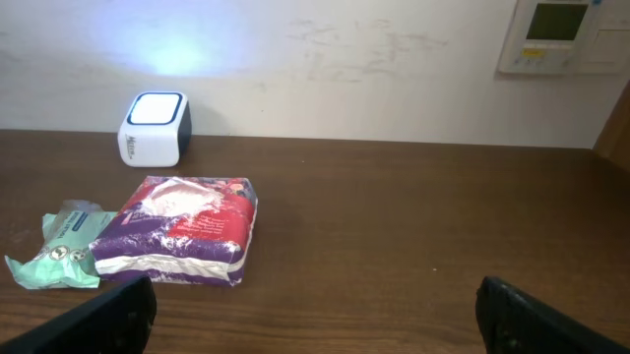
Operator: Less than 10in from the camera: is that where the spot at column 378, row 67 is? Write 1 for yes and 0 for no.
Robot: 0
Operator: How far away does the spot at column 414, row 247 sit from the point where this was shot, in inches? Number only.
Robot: 14.4
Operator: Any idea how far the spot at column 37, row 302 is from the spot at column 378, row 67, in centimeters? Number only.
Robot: 55.5
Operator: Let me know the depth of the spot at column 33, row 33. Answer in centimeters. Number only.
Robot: 54.5
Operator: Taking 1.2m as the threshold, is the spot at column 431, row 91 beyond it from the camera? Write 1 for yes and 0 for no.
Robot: 0
